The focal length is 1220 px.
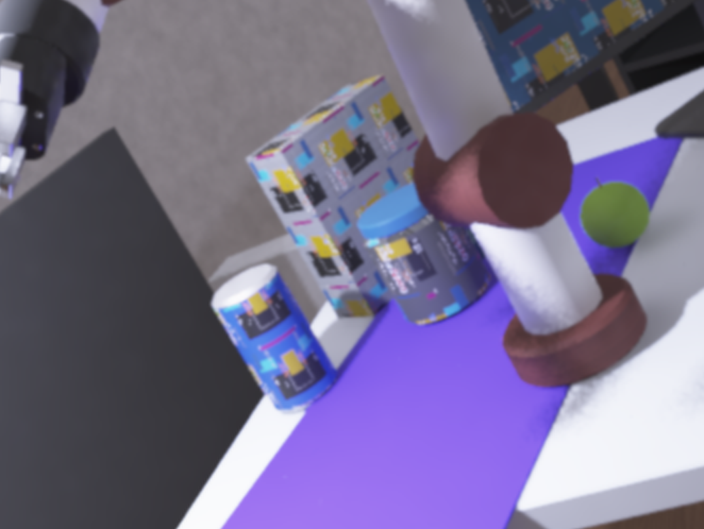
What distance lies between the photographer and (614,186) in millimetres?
1044

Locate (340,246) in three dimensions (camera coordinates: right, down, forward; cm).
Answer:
(-1.1, -1.8, 119.6)

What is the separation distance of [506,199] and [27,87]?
328mm

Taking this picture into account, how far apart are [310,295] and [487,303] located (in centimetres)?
159.9

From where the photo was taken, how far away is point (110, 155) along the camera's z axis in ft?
5.49

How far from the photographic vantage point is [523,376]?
3.003 ft

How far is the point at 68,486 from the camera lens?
4.669 feet

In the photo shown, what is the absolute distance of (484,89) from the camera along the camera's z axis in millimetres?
845

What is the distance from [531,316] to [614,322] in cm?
6.1

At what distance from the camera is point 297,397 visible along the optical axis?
1094 mm

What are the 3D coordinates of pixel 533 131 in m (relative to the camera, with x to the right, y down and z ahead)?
(0.127, -0.093, 0.849)

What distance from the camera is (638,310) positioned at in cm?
90.1

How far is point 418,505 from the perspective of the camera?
85.3cm
